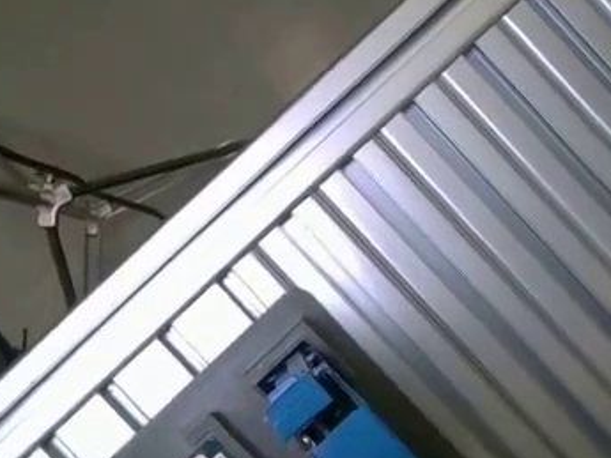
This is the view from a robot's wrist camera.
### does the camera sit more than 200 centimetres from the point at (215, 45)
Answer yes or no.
no

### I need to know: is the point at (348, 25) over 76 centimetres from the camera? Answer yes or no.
yes

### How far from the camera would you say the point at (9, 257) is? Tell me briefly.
Roughly 111.4 centimetres.

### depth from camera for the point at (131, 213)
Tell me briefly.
Somewhere near 110.3 centimetres.

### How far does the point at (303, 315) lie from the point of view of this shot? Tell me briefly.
Close to 33.9 centimetres.

